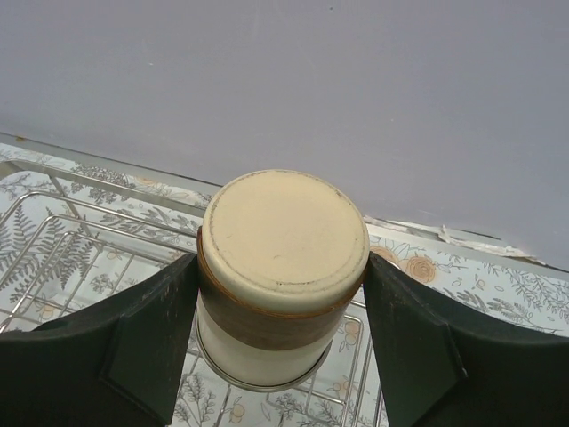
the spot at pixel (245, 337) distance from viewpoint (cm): 12.8
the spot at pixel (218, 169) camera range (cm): 37.0
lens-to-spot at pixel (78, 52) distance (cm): 28.1
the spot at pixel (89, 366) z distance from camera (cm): 6.5
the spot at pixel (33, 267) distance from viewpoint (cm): 33.0
